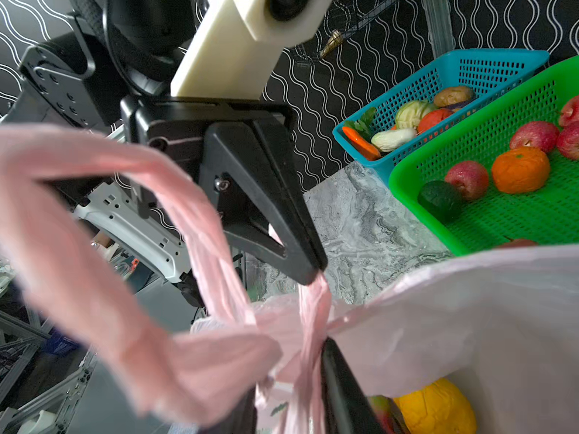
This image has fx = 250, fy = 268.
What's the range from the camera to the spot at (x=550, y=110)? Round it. Estimated at 41cm.
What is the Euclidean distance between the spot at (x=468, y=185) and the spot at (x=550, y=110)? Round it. 20cm
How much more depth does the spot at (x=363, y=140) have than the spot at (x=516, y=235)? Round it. The spot at (x=363, y=140) is farther by 26cm.
